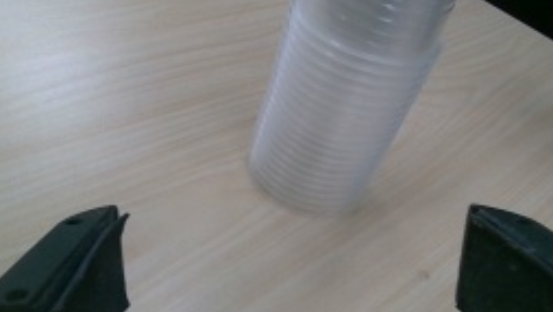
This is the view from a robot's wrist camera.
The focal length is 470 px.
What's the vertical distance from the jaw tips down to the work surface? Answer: Approximately 100 mm.
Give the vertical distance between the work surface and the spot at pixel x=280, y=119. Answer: Approximately 47 mm.
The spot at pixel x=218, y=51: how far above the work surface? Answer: Approximately 0 mm.
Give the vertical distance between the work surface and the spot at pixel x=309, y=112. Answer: Approximately 61 mm.
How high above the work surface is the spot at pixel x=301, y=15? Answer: Approximately 96 mm.
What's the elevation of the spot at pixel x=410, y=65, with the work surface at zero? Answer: Approximately 94 mm.
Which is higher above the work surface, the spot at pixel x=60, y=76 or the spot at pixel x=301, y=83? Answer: The spot at pixel x=301, y=83.
